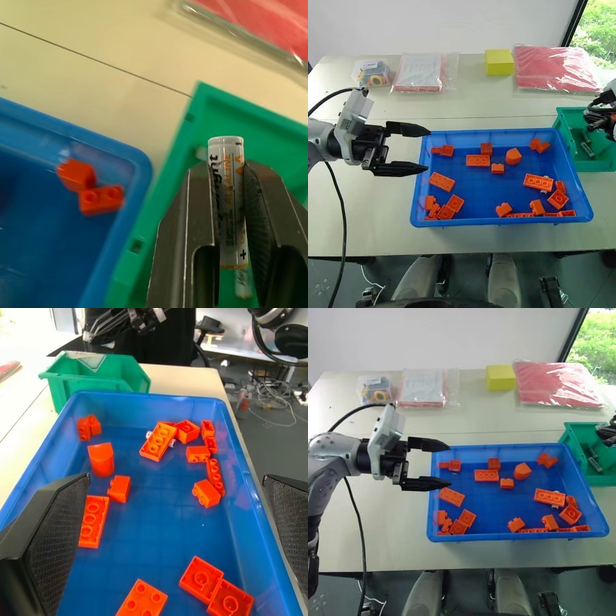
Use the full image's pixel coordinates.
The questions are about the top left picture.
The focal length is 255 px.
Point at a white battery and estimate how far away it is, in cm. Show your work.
Position in the image: (228, 186)
Edges: (225, 136), (229, 268)
Size in the image = √((229 - 225)² + (268 - 136)²) = 132 px
Actual size ≈ 4.6 cm
Distance from the camera = focal length × actual size / size in the image = 255 × 4.6 / 132 = 8.9 cm
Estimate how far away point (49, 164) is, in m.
0.204
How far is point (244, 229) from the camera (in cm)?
8.8
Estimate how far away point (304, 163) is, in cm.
19.8
